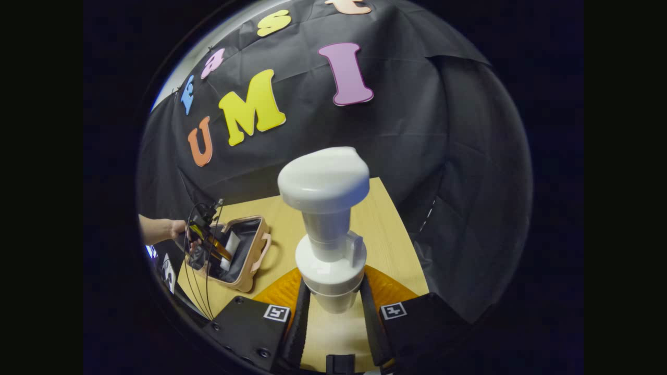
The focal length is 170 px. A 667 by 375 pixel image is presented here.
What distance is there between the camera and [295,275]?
4.64 inches

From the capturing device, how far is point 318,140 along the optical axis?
27.74 inches

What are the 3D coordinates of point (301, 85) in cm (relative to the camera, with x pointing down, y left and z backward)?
(-56.1, 13.3, -55.2)

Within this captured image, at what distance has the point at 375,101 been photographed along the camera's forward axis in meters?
0.596

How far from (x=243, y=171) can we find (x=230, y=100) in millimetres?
430

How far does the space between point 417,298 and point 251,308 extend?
3.44 inches

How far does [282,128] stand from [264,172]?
10.30 inches

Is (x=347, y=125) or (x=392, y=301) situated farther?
(x=347, y=125)

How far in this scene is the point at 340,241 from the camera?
0.259 feet

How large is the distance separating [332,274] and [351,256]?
1.6cm

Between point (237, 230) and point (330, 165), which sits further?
point (237, 230)

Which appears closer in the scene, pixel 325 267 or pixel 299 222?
pixel 325 267

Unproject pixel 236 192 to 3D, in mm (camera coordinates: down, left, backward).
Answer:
(-69, 543, -856)

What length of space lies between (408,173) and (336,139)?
16.25 inches

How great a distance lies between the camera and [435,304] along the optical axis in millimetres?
61

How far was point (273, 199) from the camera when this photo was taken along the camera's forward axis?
85.7 centimetres

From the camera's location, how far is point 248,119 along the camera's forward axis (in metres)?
0.630

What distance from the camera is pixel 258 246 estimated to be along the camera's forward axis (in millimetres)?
499

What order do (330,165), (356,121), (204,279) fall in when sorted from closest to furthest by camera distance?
(330,165) → (204,279) → (356,121)

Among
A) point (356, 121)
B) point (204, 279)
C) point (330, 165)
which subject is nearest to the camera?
point (330, 165)

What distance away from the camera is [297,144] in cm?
71.5

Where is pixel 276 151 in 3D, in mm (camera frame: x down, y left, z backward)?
(-271, 263, -734)

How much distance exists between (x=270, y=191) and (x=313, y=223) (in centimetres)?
86.1
